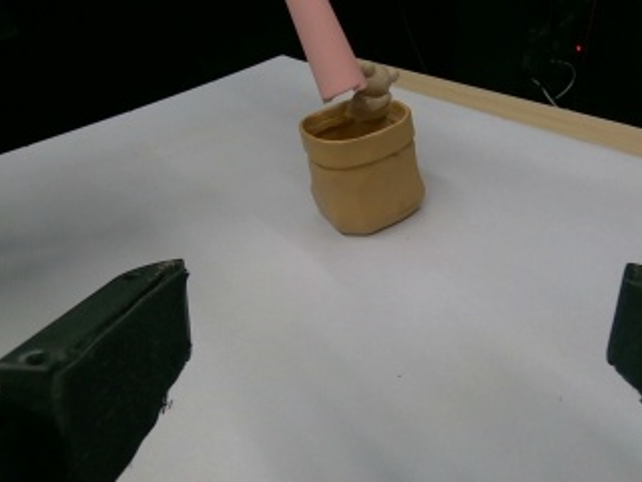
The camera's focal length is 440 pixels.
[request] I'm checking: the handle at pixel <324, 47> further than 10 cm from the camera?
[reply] yep
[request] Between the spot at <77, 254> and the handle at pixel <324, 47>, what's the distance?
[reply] 25.4 cm
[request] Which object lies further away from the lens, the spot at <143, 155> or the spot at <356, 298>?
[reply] the spot at <143, 155>
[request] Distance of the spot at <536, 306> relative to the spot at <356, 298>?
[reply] 10.7 cm
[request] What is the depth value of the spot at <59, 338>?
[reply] 6.5 cm
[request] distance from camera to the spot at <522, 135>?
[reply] 38.9 cm
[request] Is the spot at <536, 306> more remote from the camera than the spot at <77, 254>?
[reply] nope
